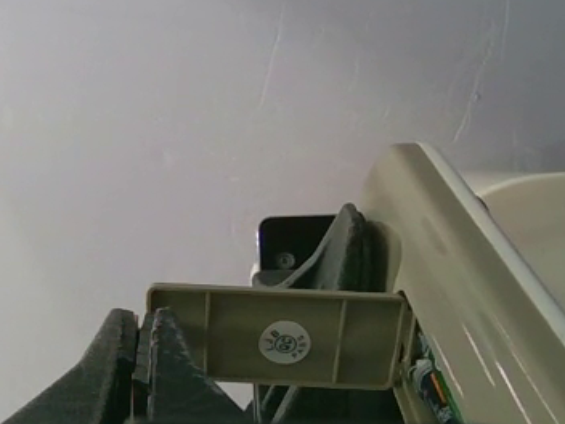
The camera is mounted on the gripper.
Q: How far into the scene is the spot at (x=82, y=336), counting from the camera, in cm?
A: Depth: 65.5 centimeters.
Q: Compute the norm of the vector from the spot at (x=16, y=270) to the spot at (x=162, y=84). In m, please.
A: The distance is about 0.229 meters.
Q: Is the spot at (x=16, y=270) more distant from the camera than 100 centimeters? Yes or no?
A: no
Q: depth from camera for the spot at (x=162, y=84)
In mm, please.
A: Close to 660 millimeters.
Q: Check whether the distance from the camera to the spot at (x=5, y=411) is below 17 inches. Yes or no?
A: no
